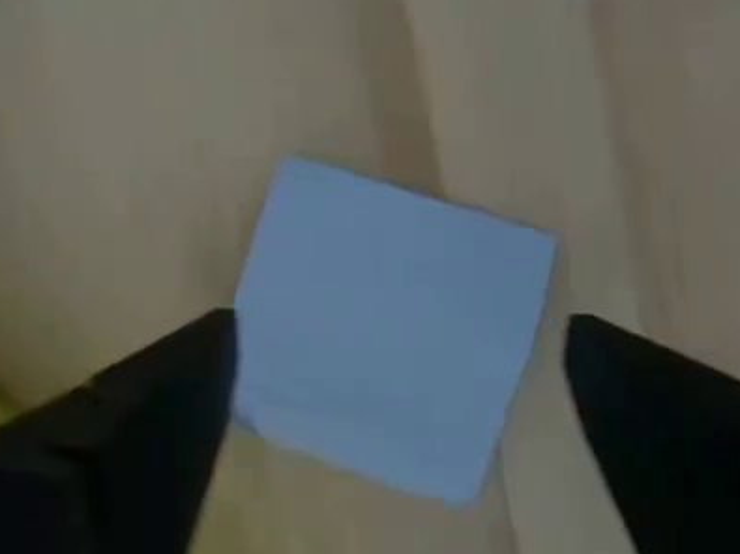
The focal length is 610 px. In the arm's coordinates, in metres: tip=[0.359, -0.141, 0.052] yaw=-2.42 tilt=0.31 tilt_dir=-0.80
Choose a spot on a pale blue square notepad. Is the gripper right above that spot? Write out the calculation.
Pale blue square notepad: pixel (373, 262)
Where the gripper would land: (401, 308)
Gap right in the picture ≈ -0.007 m
Gap up in the picture ≈ 0.012 m
Picture right, in the arm's axes = (cos(yaw), sin(yaw)) = (cos(-2.42), sin(-2.42)) = (-0.751, -0.661)
Picture up, in the arm's axes = (-sin(yaw), cos(yaw)) = (0.661, -0.751)
Move = gap right * picture right + gap up * picture up = -0.007 * (-0.751, -0.661) + 0.012 * (0.661, -0.751) = (0.013, -0.004) m
Target = tip + move = (0.359, -0.141) + (0.013, -0.004) = (0.372, -0.145) m
Length of the move = sqrt(0.013^2 + (-0.004)^2) = 0.014 m
Lined up (within 0.02 m)? 0.014 < 0.02, so yes
